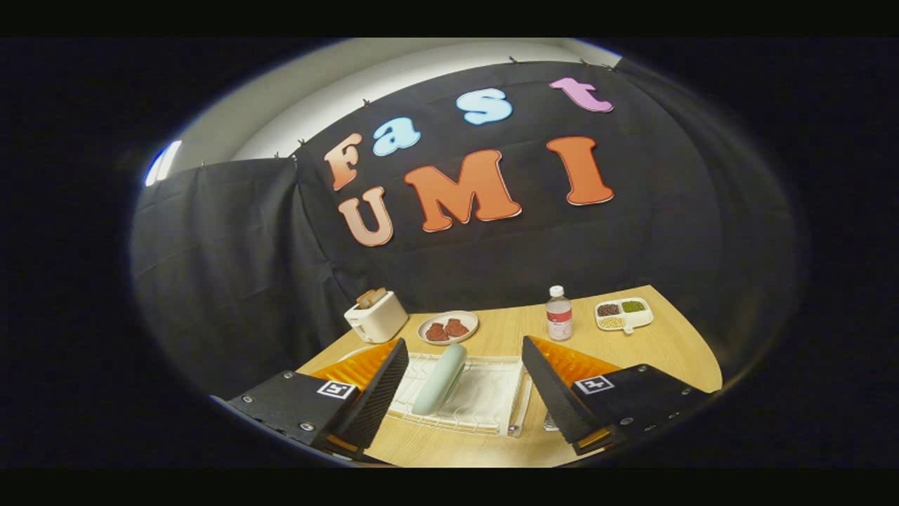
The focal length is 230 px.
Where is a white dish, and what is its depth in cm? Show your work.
Position in the image: (466, 317)
Edges: (419, 337), (478, 319)
Size in the image = √((478 - 419)² + (337 - 319)²) = 62 px
True size ≈ 19.9 cm
Distance = focal length · true size / size in the image = 230 · 19.9 / 62 = 73.8 cm
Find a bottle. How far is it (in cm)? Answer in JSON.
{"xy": [560, 304], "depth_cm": 46.2}
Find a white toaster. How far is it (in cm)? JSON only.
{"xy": [376, 322], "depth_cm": 67.2}
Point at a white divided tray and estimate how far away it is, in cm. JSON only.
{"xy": [638, 318], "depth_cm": 43.7}
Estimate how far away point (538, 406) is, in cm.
33.5
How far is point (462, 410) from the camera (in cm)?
36.4
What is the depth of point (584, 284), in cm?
66.8
